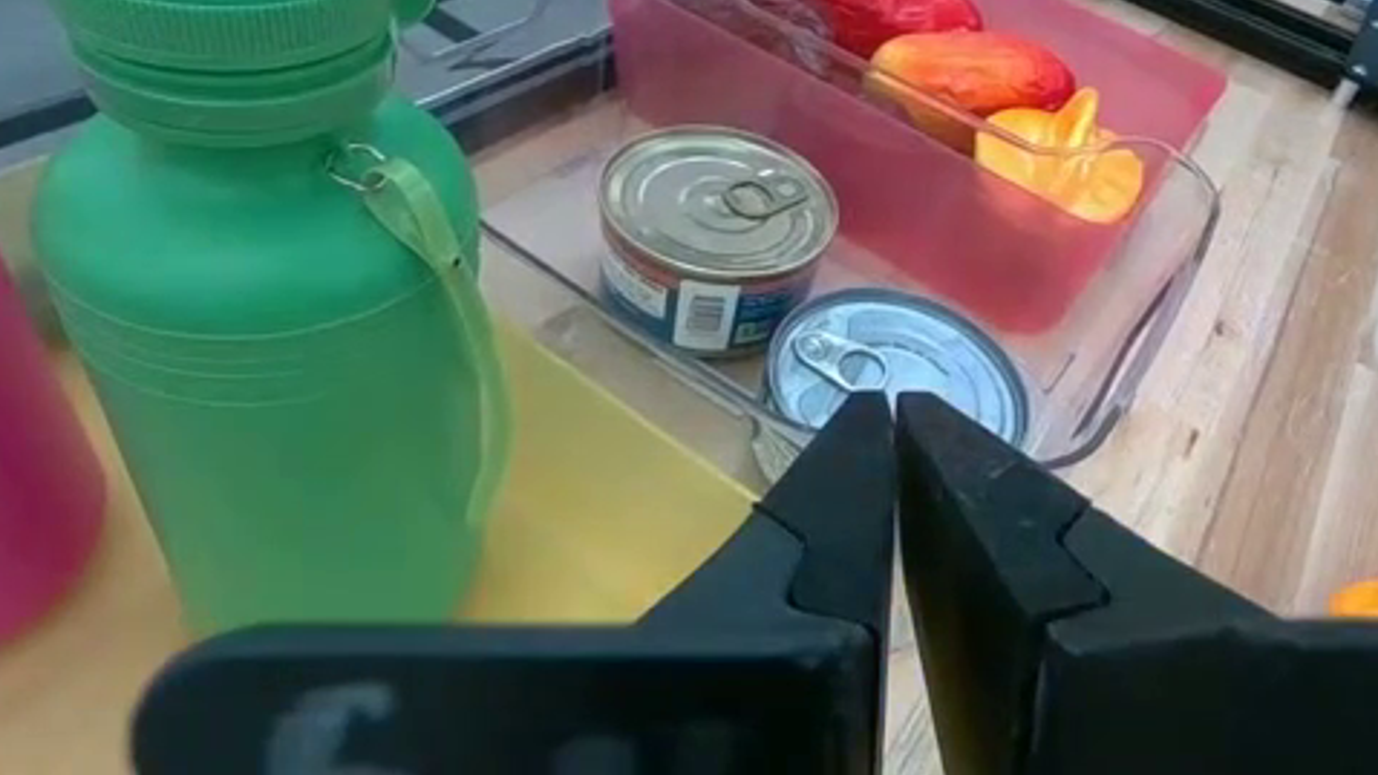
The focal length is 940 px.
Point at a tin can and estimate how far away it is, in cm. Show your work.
Location: (716, 205)
Edges: (600, 185), (808, 284)
Size in pixels = √((808 - 600)² + (284 - 185)²) = 230 px
True size ≈ 8.1 cm
Distance = focal length × true size / size in pixels = 940 × 8.1 / 230 = 33.1 cm
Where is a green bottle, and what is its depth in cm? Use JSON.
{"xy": [255, 205], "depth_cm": 15.3}
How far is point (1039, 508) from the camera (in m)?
0.075
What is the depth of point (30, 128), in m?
1.587
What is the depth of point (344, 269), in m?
0.158
